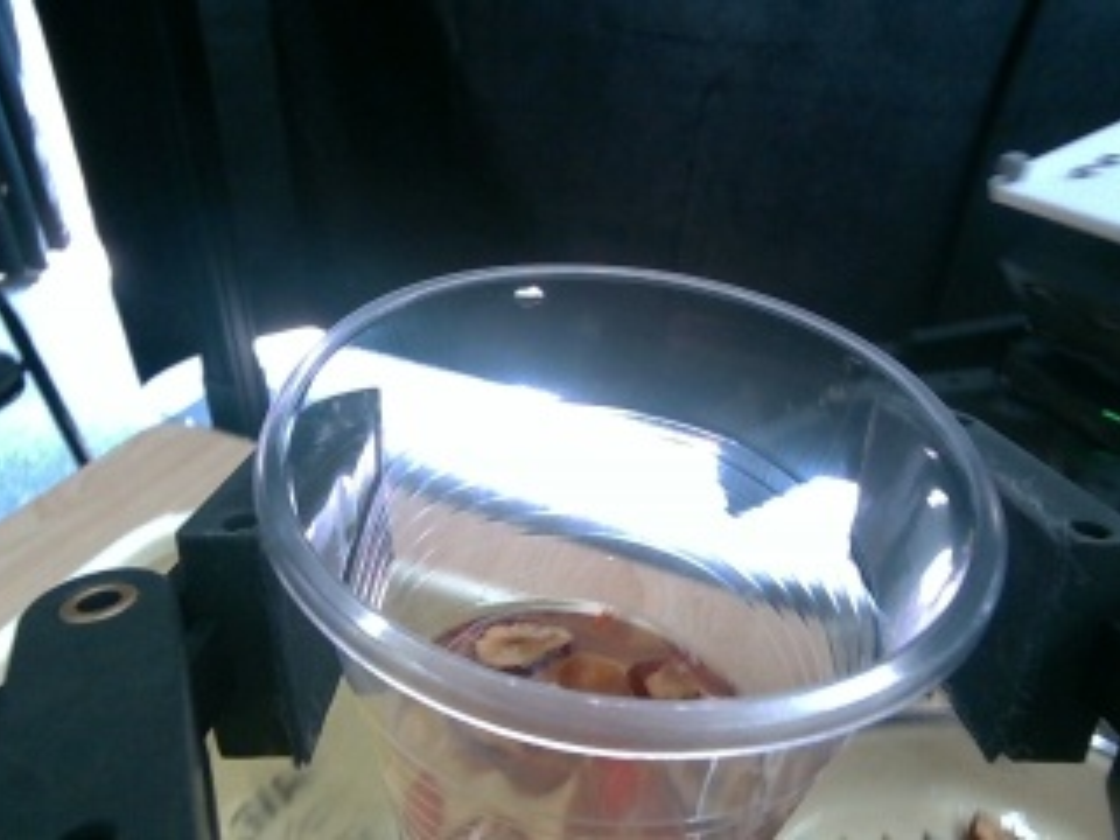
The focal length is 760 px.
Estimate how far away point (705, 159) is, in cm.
108.5
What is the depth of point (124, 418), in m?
1.569
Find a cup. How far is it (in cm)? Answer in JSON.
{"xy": [631, 533], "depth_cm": 14.6}
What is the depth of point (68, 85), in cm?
110.3
